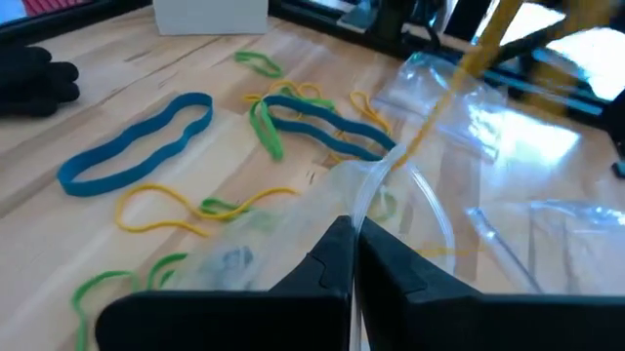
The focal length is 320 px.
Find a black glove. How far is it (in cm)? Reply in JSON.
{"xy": [37, 86], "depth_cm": 28.8}
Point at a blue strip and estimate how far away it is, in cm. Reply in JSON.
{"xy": [90, 188], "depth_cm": 24.3}
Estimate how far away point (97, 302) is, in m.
0.194
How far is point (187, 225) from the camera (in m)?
0.240
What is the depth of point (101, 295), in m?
0.197
